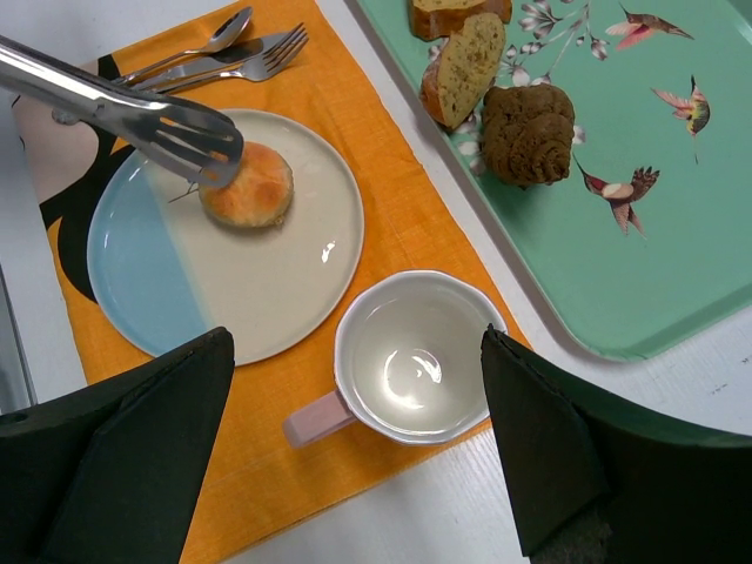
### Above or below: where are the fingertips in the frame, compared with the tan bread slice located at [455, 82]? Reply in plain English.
In the frame, the fingertips are below the tan bread slice located at [455, 82].

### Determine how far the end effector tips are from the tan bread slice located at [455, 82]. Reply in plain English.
Estimated at 256 millimetres.

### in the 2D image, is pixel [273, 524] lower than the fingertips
Yes.

